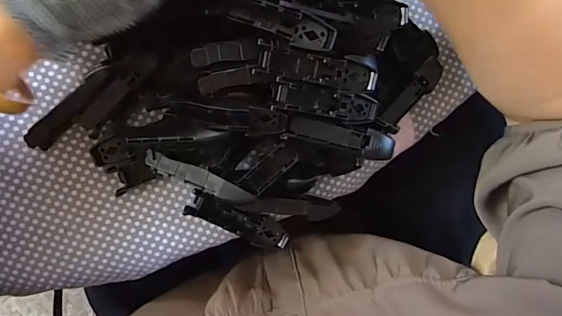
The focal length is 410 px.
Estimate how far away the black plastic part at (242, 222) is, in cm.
26.8
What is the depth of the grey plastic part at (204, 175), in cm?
23.7
